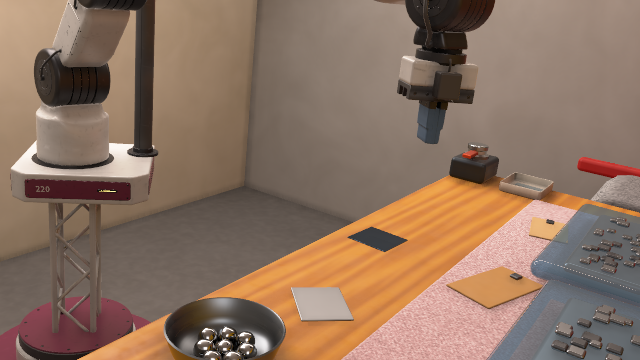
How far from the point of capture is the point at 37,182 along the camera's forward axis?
156.5 centimetres

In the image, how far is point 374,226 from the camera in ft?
4.194

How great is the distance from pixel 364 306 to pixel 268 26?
9.032ft

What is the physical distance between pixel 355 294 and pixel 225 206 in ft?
8.241

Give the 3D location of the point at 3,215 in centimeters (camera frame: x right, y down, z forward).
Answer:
(-129.5, 14.5, 250.3)

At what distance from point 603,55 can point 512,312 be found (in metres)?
1.941

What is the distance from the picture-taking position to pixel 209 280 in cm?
257.8

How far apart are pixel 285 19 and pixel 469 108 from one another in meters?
1.160

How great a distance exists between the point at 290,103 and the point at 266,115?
194mm

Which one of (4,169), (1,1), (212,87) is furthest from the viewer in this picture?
(212,87)

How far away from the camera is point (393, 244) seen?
1192 mm

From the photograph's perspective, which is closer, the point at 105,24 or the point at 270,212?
the point at 105,24

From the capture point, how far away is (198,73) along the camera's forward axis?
10.588 feet

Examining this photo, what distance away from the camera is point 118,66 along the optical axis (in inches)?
109.88

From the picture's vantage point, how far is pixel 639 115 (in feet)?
8.253

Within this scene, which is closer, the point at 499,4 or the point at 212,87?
the point at 499,4

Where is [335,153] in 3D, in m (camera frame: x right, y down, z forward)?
(0.086, -0.146, 3.380)

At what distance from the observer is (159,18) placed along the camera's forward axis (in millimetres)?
2918

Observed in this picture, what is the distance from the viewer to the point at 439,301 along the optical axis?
3.224 feet

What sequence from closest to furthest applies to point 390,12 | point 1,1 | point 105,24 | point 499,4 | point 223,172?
1. point 105,24
2. point 1,1
3. point 499,4
4. point 390,12
5. point 223,172

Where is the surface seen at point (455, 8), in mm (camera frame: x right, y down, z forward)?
(171, -217, 773)

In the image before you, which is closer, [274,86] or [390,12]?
[390,12]

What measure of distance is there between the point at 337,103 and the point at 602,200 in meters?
1.804
